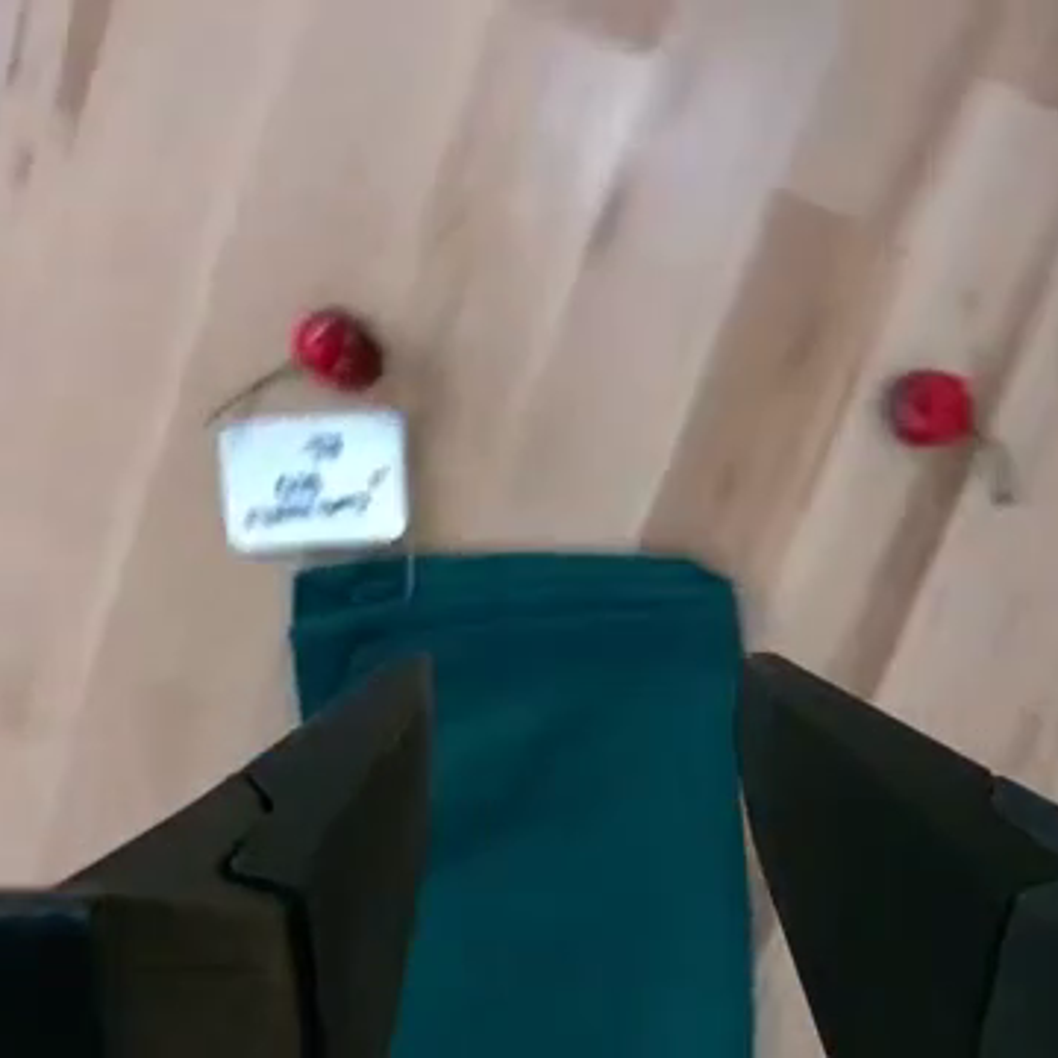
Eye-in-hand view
how wide the white tag is (inches)? Roughly is fine.
~2in

Give me the depth of the white tag. I need it in inches. Roughly is fine.
~10in

